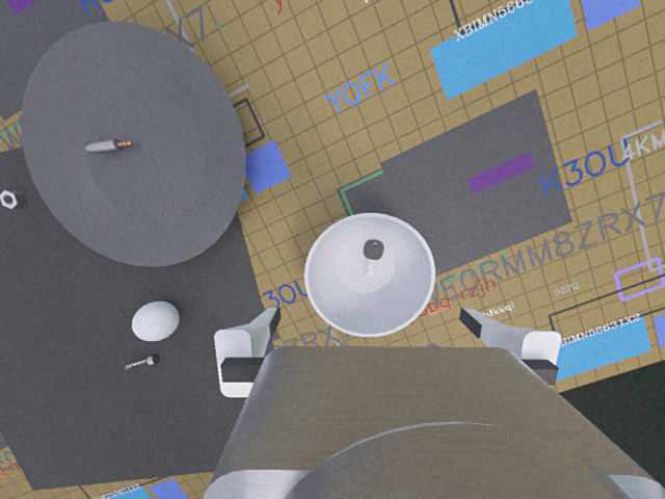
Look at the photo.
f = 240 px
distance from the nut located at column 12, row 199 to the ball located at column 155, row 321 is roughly 19 cm
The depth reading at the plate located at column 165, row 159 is 23 cm.
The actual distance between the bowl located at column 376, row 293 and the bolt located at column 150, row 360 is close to 27 cm.
